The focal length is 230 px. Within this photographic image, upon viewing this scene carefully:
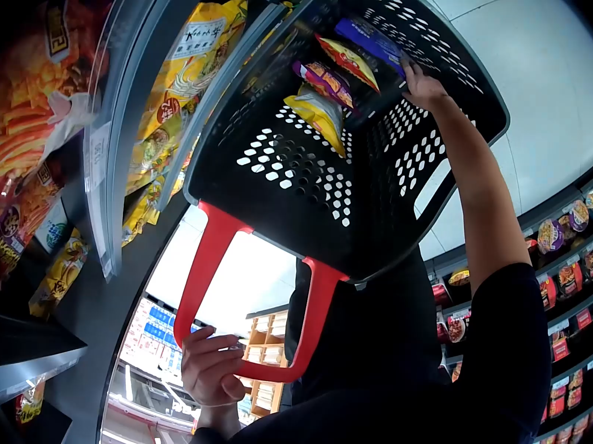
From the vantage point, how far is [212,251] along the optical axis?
325 mm

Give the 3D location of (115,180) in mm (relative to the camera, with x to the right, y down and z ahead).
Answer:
(-236, -56, 223)

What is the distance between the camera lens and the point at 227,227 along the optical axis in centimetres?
35.7

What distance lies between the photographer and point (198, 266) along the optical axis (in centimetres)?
30.5

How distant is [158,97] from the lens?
211mm

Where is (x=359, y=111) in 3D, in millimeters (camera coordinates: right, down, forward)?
(216, -387, 703)

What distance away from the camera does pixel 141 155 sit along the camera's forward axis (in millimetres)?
320

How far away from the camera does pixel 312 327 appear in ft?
1.18

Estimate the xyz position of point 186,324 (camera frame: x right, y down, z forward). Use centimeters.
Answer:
(-15.4, 14.1, 26.7)

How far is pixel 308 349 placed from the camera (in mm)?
342

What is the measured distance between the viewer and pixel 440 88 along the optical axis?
1.112 feet

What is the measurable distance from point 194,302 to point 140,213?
0.41 m

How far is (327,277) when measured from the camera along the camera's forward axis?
0.41m

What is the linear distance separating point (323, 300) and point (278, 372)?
155mm

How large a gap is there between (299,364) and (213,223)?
0.27 metres
